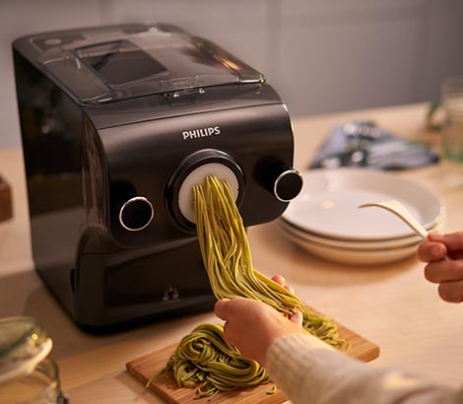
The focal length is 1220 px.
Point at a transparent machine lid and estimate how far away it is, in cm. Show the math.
Location: (136, 62)
Edge pixels: (37, 58), (264, 78)
Span in the image = √((264 - 37)² + (78 - 58)²) = 228 px
True span ≈ 24.6 cm
Depth = focal length · true span / span in the image = 1220 · 24.6 / 228 = 131.6 cm
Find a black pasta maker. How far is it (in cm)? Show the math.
Location: (140, 163)
Edge pixels: (107, 331), (166, 27)
Span in the image = √((166 - 107)² + (331 - 27)²) = 310 px
True span ≈ 32.6 cm
Depth = focal length · true span / span in the image = 1220 · 32.6 / 310 = 128.3 cm
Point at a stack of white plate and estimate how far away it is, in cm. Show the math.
Location: (355, 226)
Edge pixels: (282, 216), (443, 216)
Span in the image = 443 - 282 = 161 px
True span ≈ 20.6 cm
Depth = focal length · true span / span in the image = 1220 · 20.6 / 161 = 156.1 cm
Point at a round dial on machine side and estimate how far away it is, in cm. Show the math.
Location: (136, 214)
Edge pixels: (123, 227), (149, 201)
Span in the image = √((149 - 123)² + (227 - 201)²) = 37 px
True span ≈ 3.6 cm
Depth = focal length · true span / span in the image = 1220 · 3.6 / 37 = 118.7 cm
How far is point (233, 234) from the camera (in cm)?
125.7
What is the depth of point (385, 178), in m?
1.674
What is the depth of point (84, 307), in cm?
133.1
